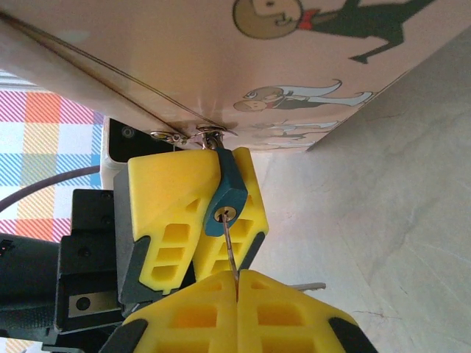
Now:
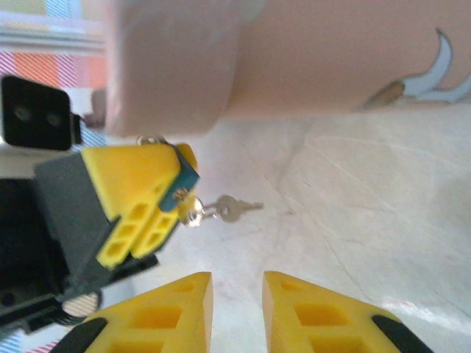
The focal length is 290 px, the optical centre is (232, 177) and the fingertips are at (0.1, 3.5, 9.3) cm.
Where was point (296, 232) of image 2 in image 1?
[386, 341]
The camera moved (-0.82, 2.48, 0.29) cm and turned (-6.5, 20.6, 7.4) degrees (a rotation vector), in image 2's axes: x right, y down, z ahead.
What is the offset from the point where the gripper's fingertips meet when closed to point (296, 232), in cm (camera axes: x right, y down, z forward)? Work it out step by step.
Same point in image 1: (386, 341)
Lens distortion: small
With the camera's turn undone = (386, 341) rotated by (6.5, -20.6, -7.4) degrees = (280, 273)
Shift in y = 273 - 232 = 41 px
Pixels from centre = 273 - 177 = 96 px
Depth = (focal length × move down - pixels from centre × move ahead) / shift = (290 × 2.48 - 96 × 0.29) / 41 = (719.2 - 27.84) / 41 = 691.36 / 41 = 16.9 cm
Right of the camera = (x - centre x) × depth / focal length = (296 - 232) × 16.9 / 290 = 3.7 cm
Down from the camera = (y - centre y) × depth / focal length = (232 - 177) × 16.9 / 290 = 3.2 cm
Offset = (right, down, depth) - fingertips = (3.7, 3.2, 16.9) - (0.1, 3.5, 9.3) = (3.6, -0.3, 7.6) cm
Is that point where the fingertips would close? no
